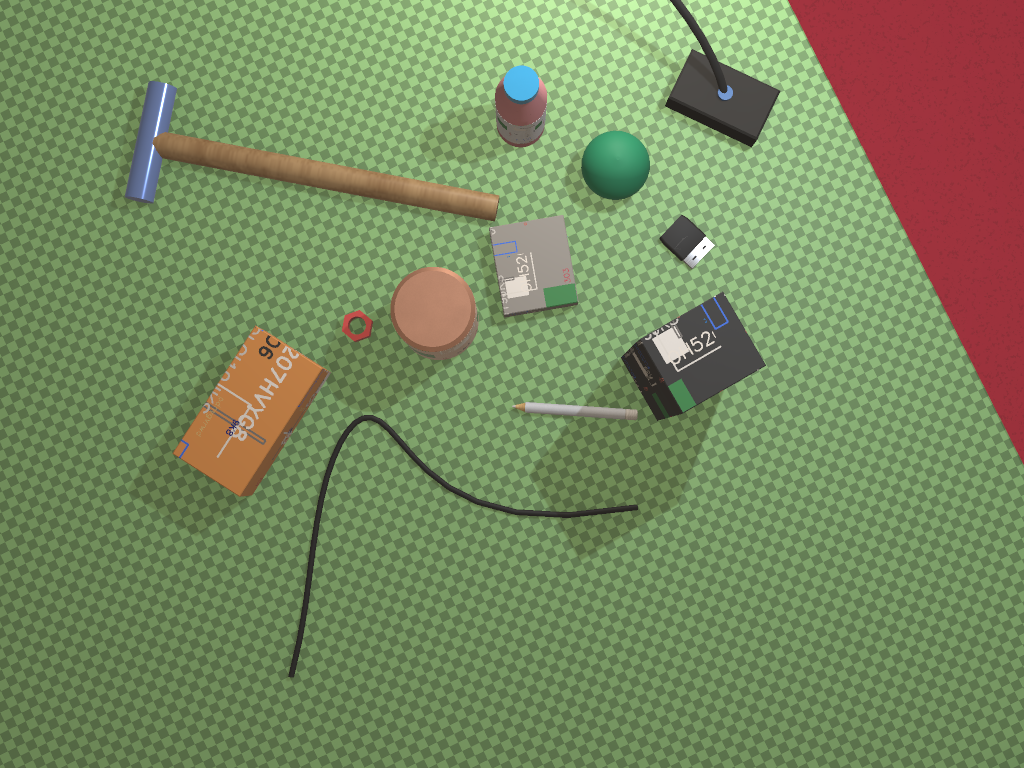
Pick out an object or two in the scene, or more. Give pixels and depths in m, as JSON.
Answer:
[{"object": "pen", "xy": [578, 410], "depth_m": 1.344}, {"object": "ball", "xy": [615, 165], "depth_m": 1.303}]

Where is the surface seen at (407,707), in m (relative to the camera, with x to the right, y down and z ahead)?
(-0.097, 0.299, 1.340)

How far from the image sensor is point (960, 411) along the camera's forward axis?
53.28 inches

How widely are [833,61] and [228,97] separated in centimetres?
125.1

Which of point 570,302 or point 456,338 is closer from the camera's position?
point 456,338

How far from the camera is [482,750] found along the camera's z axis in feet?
4.388

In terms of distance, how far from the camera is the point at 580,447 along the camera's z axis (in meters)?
1.352

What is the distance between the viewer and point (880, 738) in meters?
1.337

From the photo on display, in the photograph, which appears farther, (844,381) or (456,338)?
(844,381)

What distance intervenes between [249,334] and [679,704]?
51.9 cm

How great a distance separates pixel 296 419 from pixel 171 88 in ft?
1.086

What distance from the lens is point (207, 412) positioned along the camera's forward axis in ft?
4.233

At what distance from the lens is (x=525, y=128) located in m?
1.291

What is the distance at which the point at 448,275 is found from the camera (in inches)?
49.22

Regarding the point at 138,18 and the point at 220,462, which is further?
the point at 138,18

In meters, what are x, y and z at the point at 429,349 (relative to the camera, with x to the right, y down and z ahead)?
(-0.071, -0.030, 1.249)

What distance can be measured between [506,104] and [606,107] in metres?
0.154

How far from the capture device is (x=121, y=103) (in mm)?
1370
